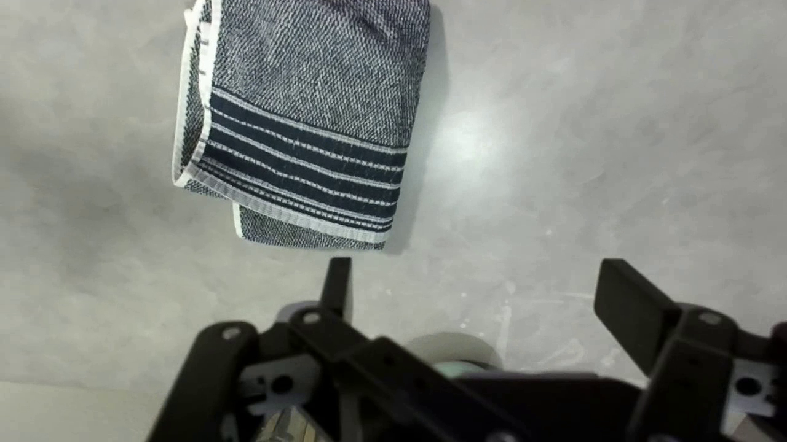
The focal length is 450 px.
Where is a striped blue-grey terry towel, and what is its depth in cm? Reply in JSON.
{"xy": [316, 92], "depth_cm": 39.7}
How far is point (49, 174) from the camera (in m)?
0.51
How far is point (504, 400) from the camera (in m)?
0.09
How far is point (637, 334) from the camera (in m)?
0.14
